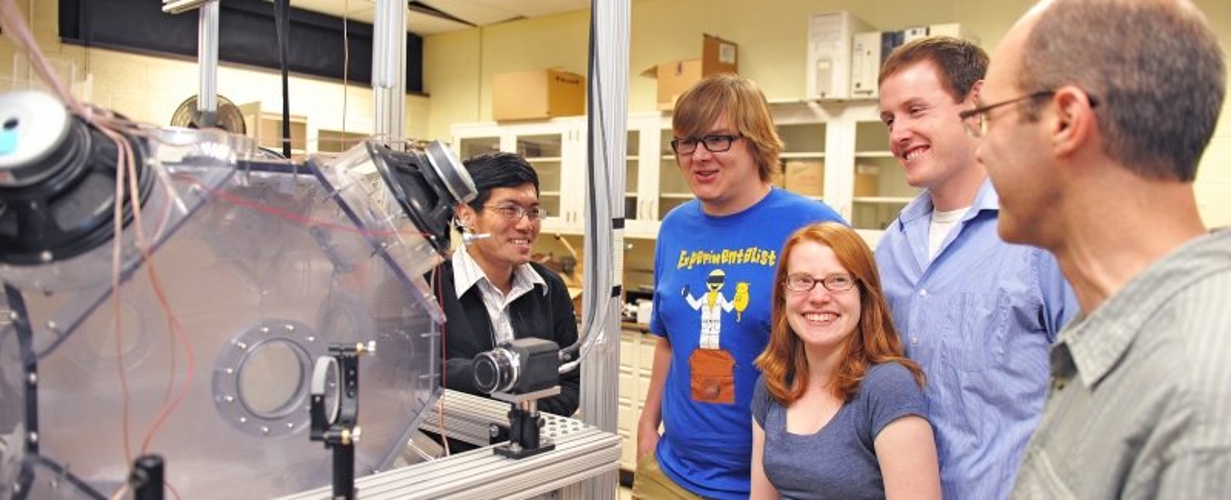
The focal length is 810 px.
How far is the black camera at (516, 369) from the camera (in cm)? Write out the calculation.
Edges: (472, 374), (561, 361)
Real size ≈ 11.9 cm
Apparent size = √((561 − 472)² + (374 − 361)²) = 90 px
Depth = focal length × real size ÷ apparent size = 810 × 11.9 ÷ 90 = 107.1 cm
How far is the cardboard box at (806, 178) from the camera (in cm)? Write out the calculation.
Edges: (783, 178), (824, 178)
Real size ≈ 20.4 cm
Apparent size = 824 − 783 = 41 px
Depth = focal length × real size ÷ apparent size = 810 × 20.4 ÷ 41 = 403.0 cm
